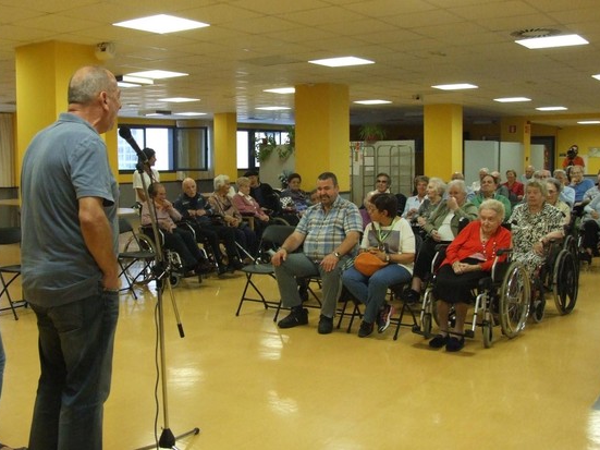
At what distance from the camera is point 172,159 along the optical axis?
2026cm

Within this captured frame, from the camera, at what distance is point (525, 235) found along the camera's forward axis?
6273 mm

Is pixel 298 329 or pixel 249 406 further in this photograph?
pixel 298 329

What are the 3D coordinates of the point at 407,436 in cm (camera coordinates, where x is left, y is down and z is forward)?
(-51, 100, 355)

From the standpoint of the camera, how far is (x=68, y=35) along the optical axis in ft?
23.1

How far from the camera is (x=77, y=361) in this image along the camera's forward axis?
2.44 meters

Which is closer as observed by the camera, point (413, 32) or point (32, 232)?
point (32, 232)

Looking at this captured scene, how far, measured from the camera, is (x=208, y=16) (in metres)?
6.26

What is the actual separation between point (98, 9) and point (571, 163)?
9583mm

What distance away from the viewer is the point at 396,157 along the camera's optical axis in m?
15.5

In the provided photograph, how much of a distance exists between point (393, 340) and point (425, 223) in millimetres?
1456

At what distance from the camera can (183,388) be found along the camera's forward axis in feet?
14.0

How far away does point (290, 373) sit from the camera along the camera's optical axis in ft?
15.1

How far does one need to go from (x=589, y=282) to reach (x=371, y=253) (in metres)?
3.68

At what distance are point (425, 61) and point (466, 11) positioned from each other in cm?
294

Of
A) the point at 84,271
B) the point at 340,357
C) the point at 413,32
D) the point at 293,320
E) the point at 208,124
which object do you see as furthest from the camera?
the point at 208,124

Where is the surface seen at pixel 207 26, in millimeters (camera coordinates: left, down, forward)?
(840, -1798, 6697)

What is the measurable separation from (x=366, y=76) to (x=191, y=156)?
10568 millimetres

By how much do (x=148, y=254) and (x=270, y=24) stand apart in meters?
2.52

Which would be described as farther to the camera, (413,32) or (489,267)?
(413,32)

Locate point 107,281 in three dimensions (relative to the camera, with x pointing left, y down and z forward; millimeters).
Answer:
(636, 187, 2420)

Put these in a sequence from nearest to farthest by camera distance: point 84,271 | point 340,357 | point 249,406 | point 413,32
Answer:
point 84,271
point 249,406
point 340,357
point 413,32

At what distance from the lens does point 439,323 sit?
531 cm
